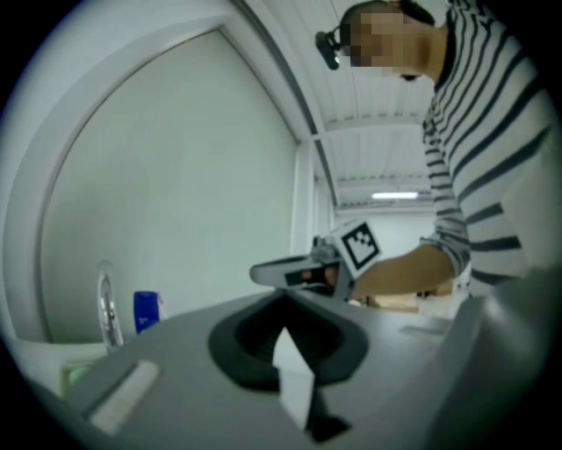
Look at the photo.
Guess how far the spot at [334, 180] is from the lens. 2.35 m
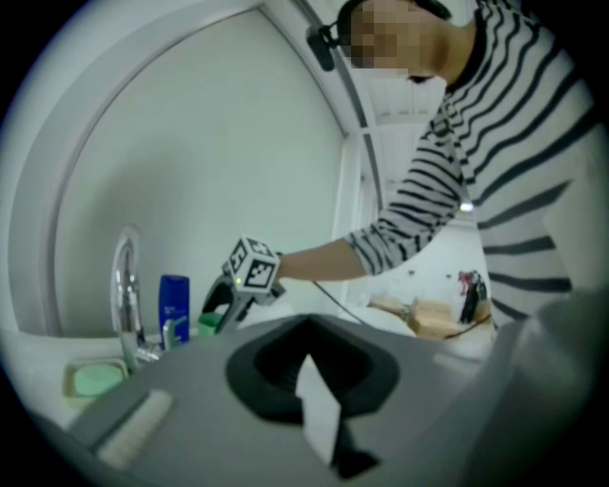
Guess how far the spot at [343, 169] is from the lens. 1.31 m
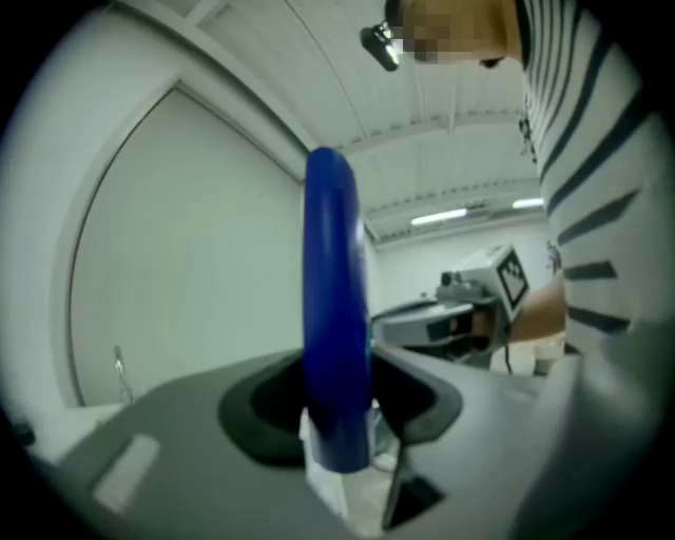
Guess how far the spot at [470, 287] is from the lens. 0.15 m
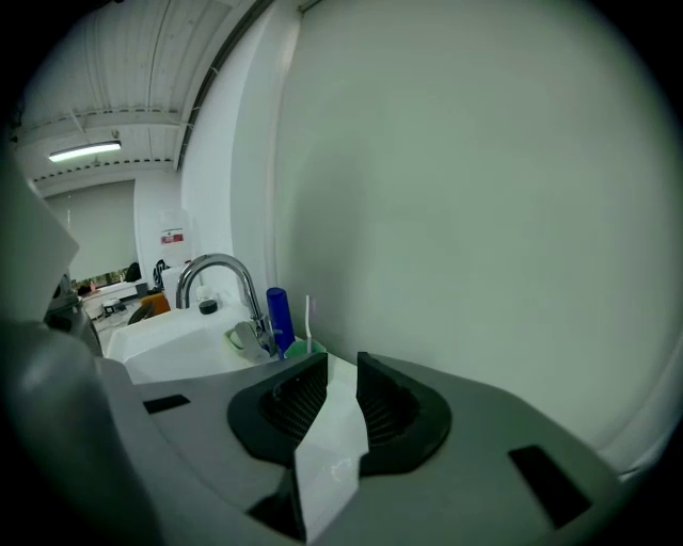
Guess how far the spot at [365, 403] is from the lens. 0.09 m
